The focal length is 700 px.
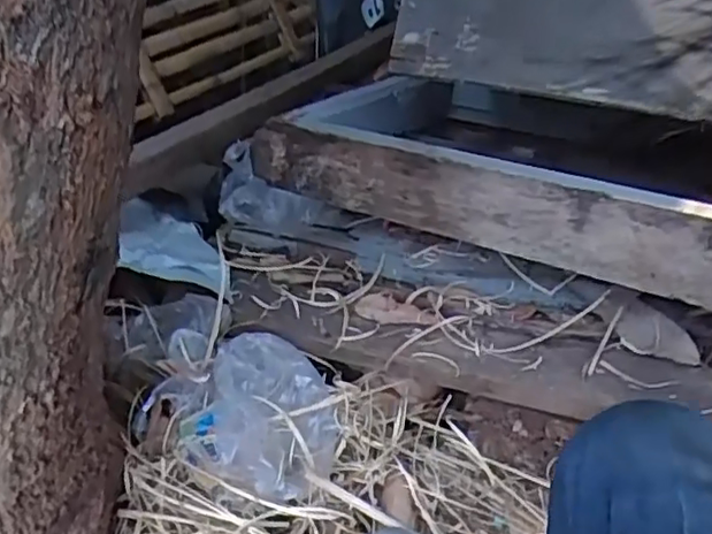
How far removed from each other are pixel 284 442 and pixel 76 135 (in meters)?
0.506

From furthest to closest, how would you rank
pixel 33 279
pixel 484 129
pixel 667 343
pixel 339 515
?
pixel 484 129 → pixel 667 343 → pixel 339 515 → pixel 33 279

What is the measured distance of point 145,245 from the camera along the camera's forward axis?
110.7 centimetres

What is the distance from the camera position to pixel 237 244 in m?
1.218

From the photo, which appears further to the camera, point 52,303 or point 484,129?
point 484,129

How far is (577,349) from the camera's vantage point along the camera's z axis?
97.1 centimetres

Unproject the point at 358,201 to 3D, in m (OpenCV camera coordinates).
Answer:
(0.003, -0.093, 1.006)

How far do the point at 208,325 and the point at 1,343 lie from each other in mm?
452

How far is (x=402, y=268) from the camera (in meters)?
1.112

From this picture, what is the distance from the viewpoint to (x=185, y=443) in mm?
884

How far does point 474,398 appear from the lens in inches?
38.85

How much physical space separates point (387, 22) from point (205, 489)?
1.481m

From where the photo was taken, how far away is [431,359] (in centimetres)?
95.4

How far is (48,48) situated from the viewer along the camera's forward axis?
0.466m

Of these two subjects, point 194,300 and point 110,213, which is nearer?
point 110,213

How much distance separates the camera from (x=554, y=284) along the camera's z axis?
1057 mm

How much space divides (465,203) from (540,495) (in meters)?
0.383

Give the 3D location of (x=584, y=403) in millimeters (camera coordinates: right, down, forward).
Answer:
(290, 173, 885)

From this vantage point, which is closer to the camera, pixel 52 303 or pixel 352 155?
pixel 52 303

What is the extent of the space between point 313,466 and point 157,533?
19.6 centimetres

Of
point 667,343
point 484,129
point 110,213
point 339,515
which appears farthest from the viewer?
point 484,129

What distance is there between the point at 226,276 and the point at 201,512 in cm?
35.6

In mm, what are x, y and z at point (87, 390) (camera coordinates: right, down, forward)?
(-265, 122, 695)
